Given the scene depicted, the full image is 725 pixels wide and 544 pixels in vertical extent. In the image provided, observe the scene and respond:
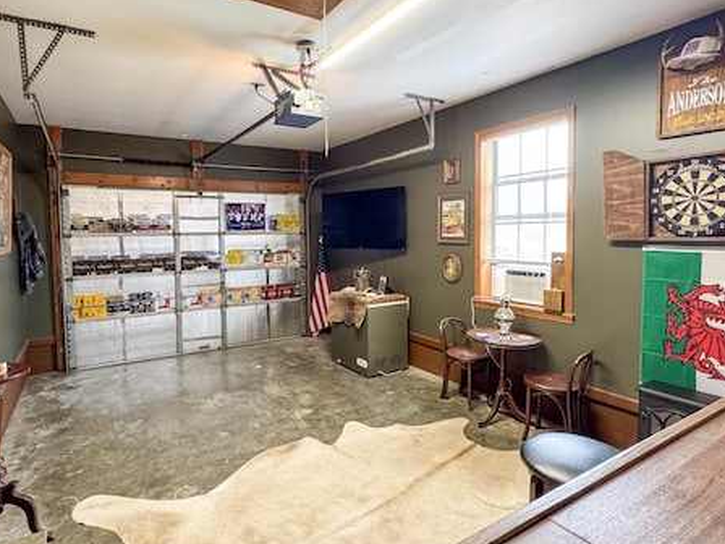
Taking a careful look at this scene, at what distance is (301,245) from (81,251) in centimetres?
293

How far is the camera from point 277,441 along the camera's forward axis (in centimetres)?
324

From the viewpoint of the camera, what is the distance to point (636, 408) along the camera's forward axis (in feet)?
10.5

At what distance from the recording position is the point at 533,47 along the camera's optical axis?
3010 mm

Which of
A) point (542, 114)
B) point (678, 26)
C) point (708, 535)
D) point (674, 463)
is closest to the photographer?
point (708, 535)

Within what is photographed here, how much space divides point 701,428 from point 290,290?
546 cm

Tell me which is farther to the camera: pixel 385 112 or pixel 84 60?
pixel 385 112

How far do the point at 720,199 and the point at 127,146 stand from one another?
5.65 meters

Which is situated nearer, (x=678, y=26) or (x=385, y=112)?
(x=678, y=26)

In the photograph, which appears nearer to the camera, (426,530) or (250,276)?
(426,530)

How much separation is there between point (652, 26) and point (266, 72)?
252 centimetres

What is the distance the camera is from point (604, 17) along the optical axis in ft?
8.58

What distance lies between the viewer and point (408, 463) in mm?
2975

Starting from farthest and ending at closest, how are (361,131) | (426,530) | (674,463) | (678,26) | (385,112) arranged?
(361,131) → (385,112) → (678,26) → (426,530) → (674,463)

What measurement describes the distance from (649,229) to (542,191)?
0.92 m

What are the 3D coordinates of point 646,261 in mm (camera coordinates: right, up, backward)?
(1855, 85, -3075)

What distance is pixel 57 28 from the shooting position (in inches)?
91.1

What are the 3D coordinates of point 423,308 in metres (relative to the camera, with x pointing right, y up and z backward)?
(0.64, -0.39, -4.92)

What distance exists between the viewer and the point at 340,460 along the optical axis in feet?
9.83

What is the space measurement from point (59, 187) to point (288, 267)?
123 inches

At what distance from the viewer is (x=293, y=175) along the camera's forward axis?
20.8 ft

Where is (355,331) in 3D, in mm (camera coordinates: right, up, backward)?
(-117, -645, -4888)

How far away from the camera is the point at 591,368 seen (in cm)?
342
